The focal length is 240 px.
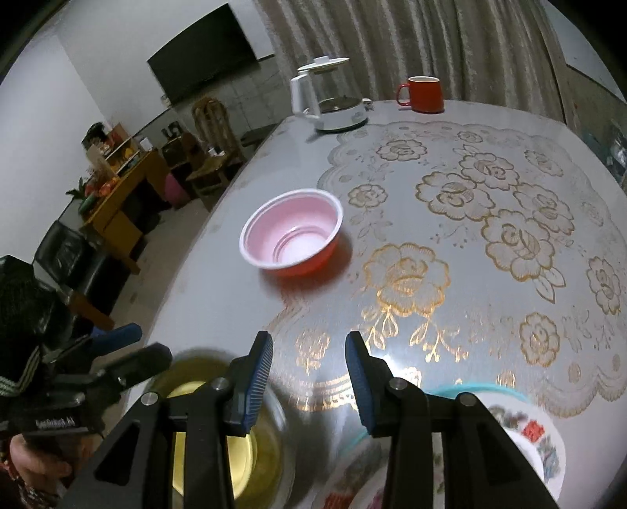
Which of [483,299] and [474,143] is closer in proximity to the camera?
[483,299]

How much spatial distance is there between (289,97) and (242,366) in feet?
6.574

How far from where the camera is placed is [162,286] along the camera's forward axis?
1.722 m

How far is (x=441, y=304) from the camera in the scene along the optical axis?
20.0 cm

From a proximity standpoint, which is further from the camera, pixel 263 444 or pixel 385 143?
pixel 385 143

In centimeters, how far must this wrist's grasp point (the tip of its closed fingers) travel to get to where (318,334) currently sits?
9.8

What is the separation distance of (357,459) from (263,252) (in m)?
0.240

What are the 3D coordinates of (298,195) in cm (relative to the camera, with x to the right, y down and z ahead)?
(-1.1, -9.3, 27.8)

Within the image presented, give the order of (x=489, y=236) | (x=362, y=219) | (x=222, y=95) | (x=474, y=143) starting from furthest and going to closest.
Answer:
(x=222, y=95) → (x=474, y=143) → (x=362, y=219) → (x=489, y=236)

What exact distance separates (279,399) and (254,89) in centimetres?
210.3

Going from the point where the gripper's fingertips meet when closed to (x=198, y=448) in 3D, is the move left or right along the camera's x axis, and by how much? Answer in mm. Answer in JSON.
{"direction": "left", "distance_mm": 31}

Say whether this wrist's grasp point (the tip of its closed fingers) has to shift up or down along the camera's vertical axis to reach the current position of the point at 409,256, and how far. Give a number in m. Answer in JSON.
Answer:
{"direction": "up", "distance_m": 0.054}

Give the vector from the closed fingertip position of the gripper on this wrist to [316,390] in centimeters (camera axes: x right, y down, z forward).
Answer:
(0.6, 6.6, 6.4)

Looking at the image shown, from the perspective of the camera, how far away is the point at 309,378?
0.202 m

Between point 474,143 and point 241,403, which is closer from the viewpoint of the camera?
point 241,403

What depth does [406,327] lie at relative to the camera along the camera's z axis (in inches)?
7.91

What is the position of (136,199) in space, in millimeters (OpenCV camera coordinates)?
(-1987, -856, 2164)

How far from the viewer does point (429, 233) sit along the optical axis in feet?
0.814

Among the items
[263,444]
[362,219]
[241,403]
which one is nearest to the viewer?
[241,403]

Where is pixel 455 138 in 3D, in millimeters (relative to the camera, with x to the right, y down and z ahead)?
(281, -258, 343)

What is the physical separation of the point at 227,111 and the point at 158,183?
3.974ft

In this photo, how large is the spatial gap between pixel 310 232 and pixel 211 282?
0.152 m

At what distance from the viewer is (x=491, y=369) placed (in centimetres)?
14.9

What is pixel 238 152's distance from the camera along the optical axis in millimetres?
1918

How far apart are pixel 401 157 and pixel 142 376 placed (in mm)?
432

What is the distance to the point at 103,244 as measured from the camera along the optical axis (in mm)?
1715

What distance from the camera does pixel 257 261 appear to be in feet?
0.763
